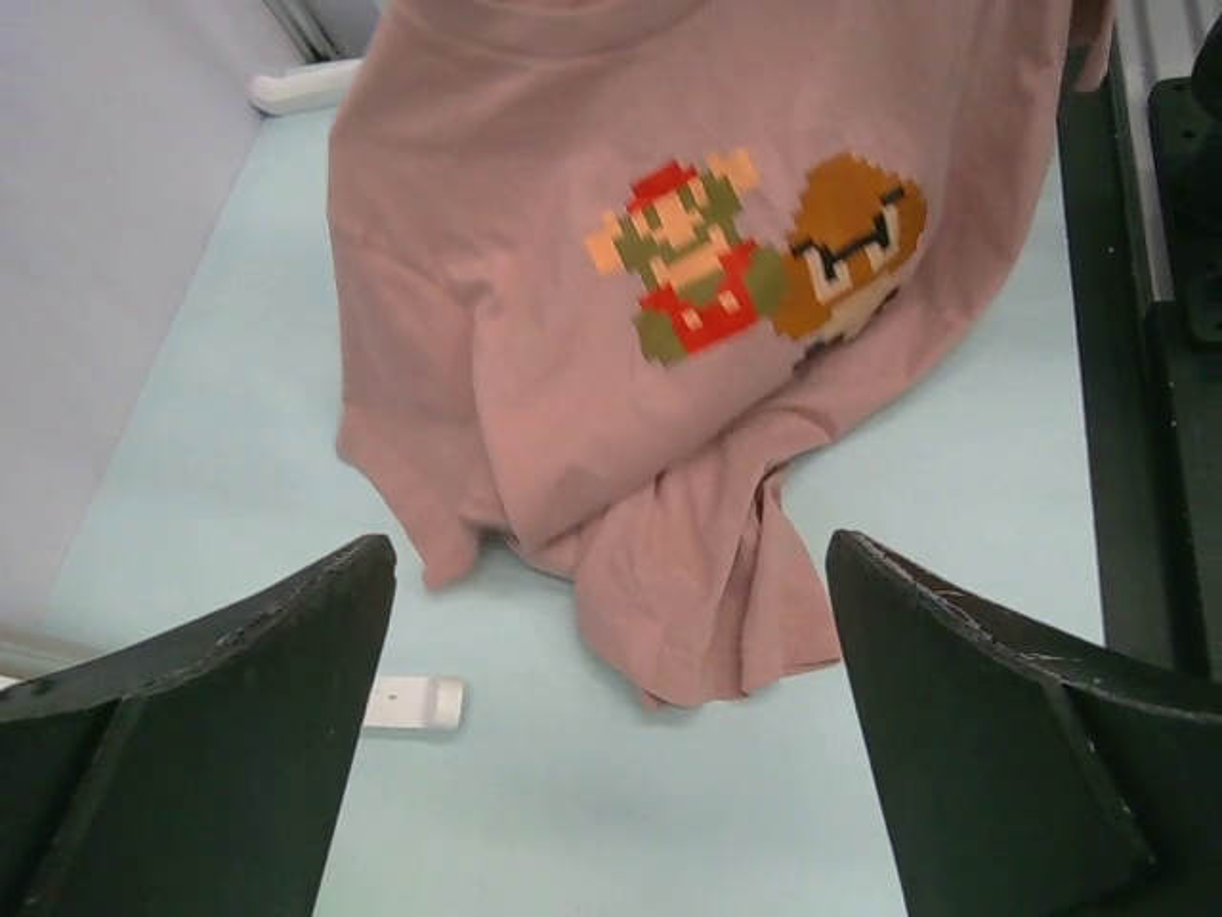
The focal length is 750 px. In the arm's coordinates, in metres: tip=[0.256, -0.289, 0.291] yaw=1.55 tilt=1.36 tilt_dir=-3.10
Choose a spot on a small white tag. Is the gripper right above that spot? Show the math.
Small white tag: pixel (405, 702)
Going straight down, the gripper lands at: (757, 729)
Gap right in the image ≈ -0.196 m
Gap up in the image ≈ 0.019 m
Image right, in the arm's axes = (cos(yaw), sin(yaw)) = (cos(1.55), sin(1.55)) = (0.021, 1.000)
Image up, in the arm's axes = (-sin(yaw), cos(yaw)) = (-1.000, 0.021)
Move = gap right · image right + gap up · image up = -0.196 · (0.021, 1.000) + 0.019 · (-1.000, 0.021) = (-0.023, -0.196) m
Goal = tip + move = (0.256, -0.289) + (-0.023, -0.196) = (0.233, -0.485) m
Length of the move = √((-0.023)² + (-0.196)²) = 0.197 m
Lined up (within 0.02 m)? 0.197 ≥ 0.02, so no
